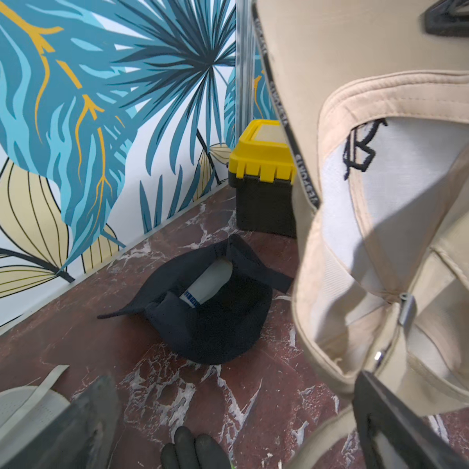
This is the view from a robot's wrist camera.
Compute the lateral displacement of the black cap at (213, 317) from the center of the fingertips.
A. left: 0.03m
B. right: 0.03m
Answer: A.
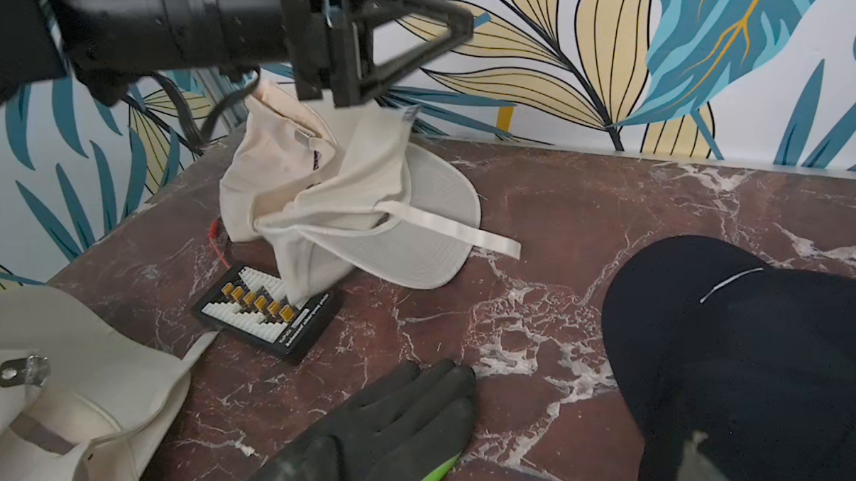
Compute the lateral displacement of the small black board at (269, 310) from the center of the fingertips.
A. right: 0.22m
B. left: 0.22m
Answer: B.
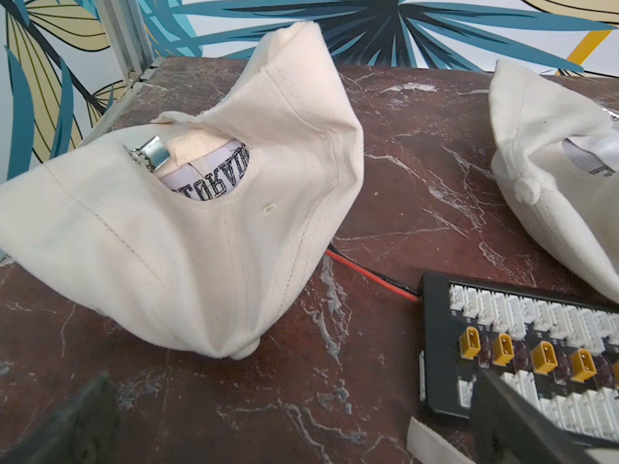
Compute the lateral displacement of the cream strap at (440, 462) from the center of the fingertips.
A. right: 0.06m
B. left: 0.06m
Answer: A.
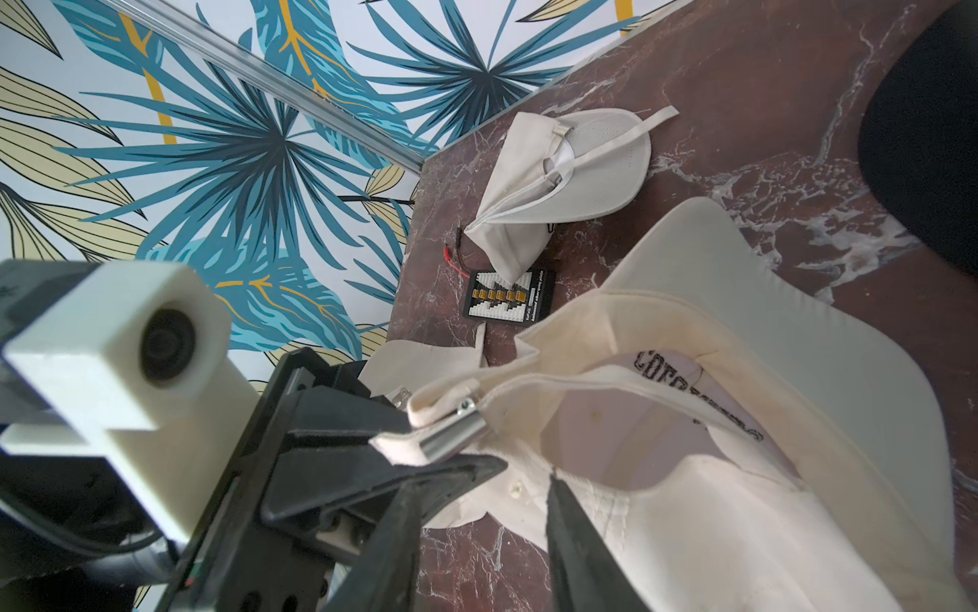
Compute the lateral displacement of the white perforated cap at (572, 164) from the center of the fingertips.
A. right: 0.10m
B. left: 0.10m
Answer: A.
